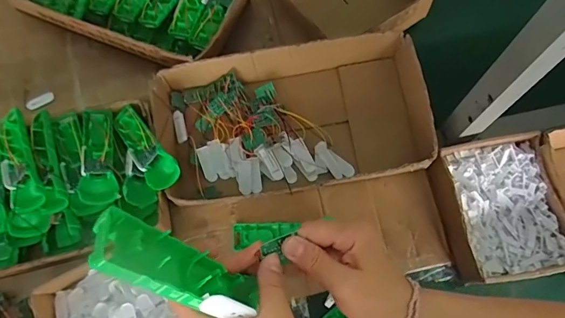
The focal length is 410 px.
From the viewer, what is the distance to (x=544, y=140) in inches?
24.72

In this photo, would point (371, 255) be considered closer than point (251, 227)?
Yes

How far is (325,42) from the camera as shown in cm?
67.1

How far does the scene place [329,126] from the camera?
0.711m

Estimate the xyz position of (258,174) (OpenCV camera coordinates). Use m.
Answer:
(-0.039, 0.025, 0.668)

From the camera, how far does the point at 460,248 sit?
2.035ft

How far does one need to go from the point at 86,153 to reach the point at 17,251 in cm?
18.0

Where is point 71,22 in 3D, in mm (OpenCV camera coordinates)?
(-387, -251, 750)

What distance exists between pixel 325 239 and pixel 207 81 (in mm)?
452

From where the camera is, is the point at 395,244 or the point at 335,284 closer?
the point at 335,284

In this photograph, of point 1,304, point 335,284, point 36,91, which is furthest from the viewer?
point 36,91

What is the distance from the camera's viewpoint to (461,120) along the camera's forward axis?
62.8cm

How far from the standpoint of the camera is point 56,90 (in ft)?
2.538

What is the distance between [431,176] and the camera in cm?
66.2

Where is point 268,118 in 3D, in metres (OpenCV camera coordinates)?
(-0.024, -0.069, 0.689)

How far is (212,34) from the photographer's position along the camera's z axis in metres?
0.720

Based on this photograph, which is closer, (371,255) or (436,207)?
(371,255)

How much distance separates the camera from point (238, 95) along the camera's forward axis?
2.282ft

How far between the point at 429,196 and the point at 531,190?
15.5 centimetres

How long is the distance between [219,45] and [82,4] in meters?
0.291

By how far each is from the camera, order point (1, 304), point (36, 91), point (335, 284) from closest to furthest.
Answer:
1. point (335, 284)
2. point (1, 304)
3. point (36, 91)

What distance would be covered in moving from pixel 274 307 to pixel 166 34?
1.954 feet

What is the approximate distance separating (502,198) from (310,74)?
0.376 meters
